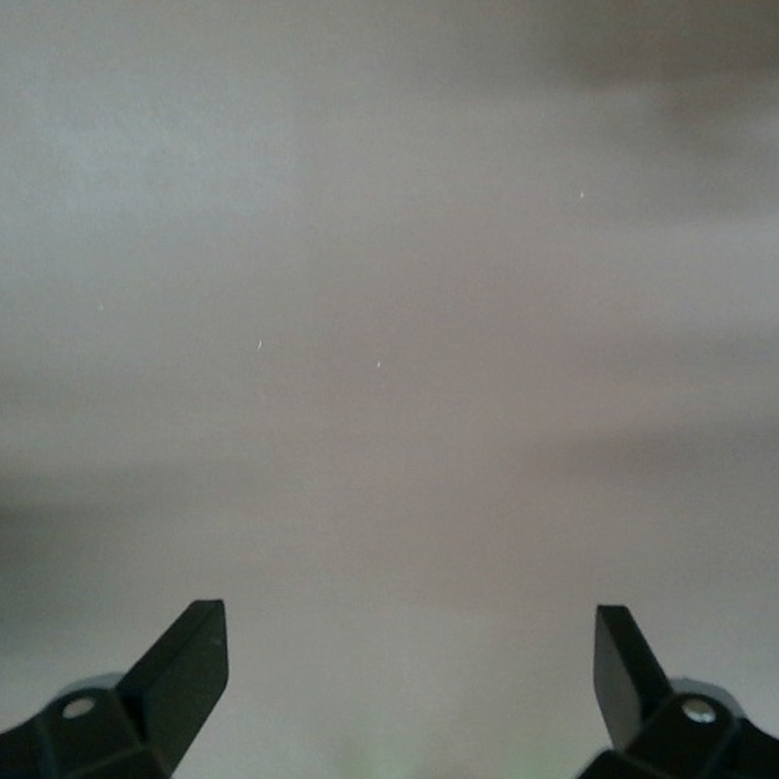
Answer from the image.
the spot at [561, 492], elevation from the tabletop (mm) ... 0
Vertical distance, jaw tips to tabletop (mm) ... 369
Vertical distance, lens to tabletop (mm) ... 511
